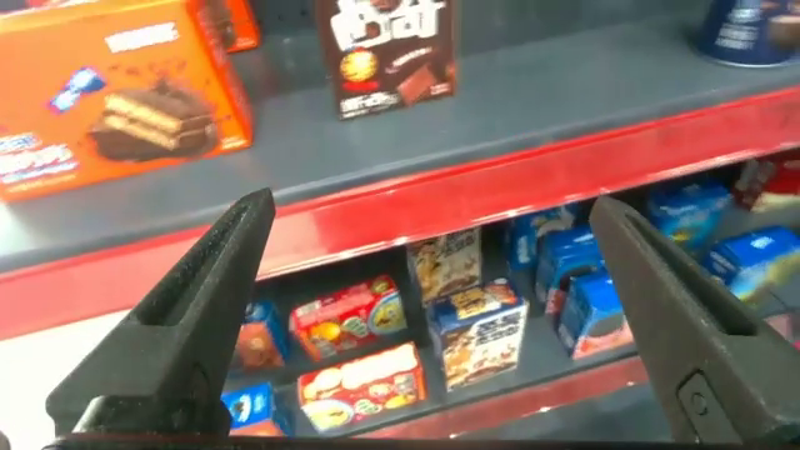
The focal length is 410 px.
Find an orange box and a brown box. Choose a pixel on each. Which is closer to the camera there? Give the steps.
Orange box: at (111, 94), depth ≈ 24.0 cm
Brown box: at (381, 56), depth ≈ 27.0 cm
Comparison: 24.0 < 27.0
Closer to the camera: orange box
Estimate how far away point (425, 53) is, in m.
0.277
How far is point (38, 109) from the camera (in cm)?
23.8
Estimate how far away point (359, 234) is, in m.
0.256
